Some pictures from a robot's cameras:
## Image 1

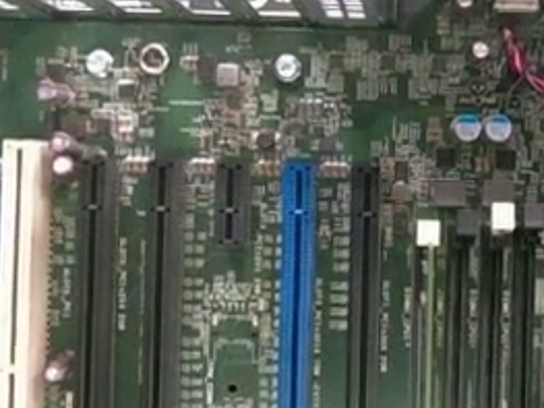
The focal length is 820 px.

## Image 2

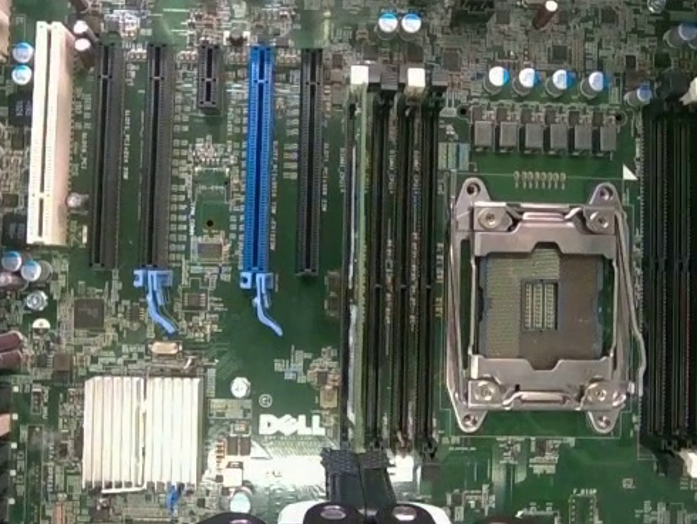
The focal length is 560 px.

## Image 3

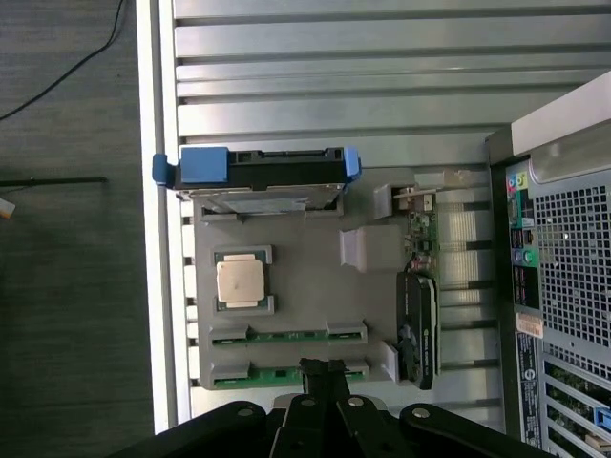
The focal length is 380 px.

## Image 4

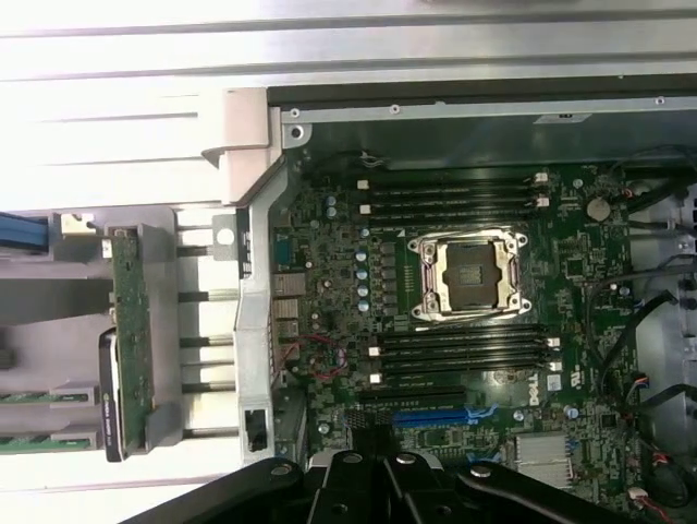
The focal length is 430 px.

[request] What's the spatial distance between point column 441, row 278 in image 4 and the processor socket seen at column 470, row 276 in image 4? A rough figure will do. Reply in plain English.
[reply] About 3 cm, straight-line.
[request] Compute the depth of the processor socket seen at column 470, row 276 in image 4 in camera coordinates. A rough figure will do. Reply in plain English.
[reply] Approximately 36 cm.
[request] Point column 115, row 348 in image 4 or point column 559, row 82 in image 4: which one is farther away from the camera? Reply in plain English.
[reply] Point column 115, row 348 in image 4 is more distant.
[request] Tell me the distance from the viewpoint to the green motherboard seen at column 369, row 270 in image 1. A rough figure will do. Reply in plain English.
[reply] Estimated at 25 cm.
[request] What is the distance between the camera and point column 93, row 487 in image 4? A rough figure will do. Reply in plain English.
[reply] Somewhere near 37 cm.
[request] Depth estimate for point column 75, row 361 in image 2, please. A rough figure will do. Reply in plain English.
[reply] 22 cm, roughly.
